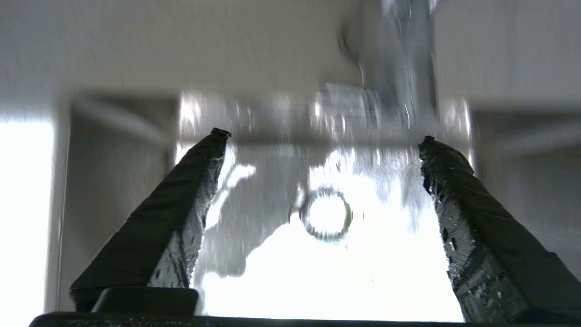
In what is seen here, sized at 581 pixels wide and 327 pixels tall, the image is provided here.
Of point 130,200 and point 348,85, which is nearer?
point 348,85

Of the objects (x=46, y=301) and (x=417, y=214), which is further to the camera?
(x=417, y=214)

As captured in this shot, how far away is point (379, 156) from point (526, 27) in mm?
241

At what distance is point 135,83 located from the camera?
10.14 inches

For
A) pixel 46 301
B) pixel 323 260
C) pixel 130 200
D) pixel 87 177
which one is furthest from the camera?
pixel 323 260

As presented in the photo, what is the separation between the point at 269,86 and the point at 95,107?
0.174 meters

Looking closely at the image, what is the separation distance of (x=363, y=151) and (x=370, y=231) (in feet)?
0.420

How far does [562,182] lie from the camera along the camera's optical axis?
0.330 m

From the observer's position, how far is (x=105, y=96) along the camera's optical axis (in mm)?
275

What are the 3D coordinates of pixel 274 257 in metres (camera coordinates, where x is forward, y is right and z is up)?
(0.467, -0.028, -0.141)

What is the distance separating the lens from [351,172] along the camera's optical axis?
18.68 inches

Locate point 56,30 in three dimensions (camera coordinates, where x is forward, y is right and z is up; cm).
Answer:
(25.4, -20.6, 12.0)

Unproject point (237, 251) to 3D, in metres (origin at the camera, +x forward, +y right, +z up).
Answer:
(0.467, -0.088, -0.132)

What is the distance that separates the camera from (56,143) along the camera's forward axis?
25.3 centimetres

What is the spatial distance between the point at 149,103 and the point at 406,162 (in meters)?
0.377

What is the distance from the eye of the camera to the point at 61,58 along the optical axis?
9.99 inches

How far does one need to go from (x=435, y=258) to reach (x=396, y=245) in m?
0.064

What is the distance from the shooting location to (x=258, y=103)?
0.293m

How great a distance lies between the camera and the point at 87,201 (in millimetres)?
288

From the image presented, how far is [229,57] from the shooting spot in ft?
0.863

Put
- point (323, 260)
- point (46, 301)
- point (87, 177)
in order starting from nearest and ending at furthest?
point (46, 301), point (87, 177), point (323, 260)

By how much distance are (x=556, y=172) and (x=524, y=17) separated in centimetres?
17.7

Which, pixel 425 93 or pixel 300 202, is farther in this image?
pixel 300 202
